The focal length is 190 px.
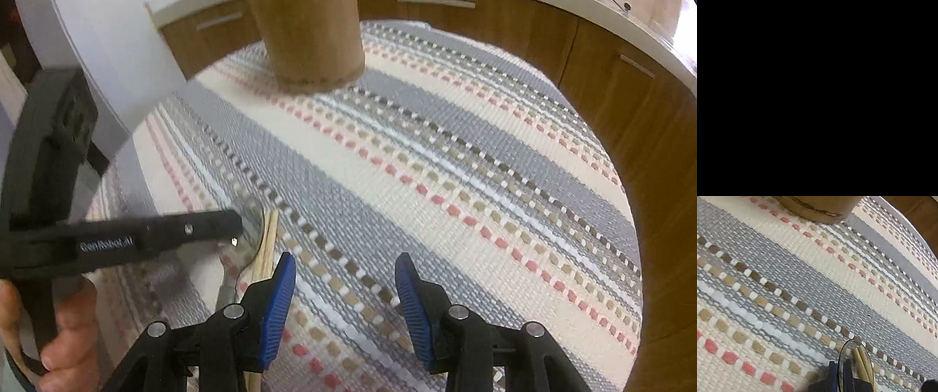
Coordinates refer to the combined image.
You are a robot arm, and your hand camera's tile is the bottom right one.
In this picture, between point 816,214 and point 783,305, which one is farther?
point 816,214

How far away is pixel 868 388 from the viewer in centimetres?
8.9

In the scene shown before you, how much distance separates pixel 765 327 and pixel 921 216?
0.692 metres

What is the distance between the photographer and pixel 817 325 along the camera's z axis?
0.454ft

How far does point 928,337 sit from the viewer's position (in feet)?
0.662

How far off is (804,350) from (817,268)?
2.81 inches

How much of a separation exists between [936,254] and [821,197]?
857mm

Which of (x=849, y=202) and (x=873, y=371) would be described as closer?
(x=873, y=371)

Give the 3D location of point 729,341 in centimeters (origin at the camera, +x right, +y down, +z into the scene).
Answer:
(-5.3, 2.6, 10.4)

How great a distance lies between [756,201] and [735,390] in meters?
0.162

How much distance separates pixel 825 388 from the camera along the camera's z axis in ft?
0.297

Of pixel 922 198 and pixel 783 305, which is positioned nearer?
pixel 783 305

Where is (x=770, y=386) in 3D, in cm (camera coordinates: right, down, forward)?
(-2.9, 5.3, 10.2)

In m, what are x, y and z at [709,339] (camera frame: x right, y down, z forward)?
(-0.064, 0.024, 0.098)

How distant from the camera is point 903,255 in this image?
25.8 cm

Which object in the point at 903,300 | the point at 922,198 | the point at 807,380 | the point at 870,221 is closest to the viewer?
the point at 807,380

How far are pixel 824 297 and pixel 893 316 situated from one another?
0.080 meters

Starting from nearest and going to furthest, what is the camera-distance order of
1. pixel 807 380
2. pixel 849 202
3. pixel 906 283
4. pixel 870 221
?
pixel 807 380, pixel 849 202, pixel 906 283, pixel 870 221

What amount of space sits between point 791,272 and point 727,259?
50mm

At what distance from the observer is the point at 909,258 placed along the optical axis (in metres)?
0.264

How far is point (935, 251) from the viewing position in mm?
779

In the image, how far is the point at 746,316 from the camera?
0.116 metres

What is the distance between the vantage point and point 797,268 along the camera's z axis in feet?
0.505
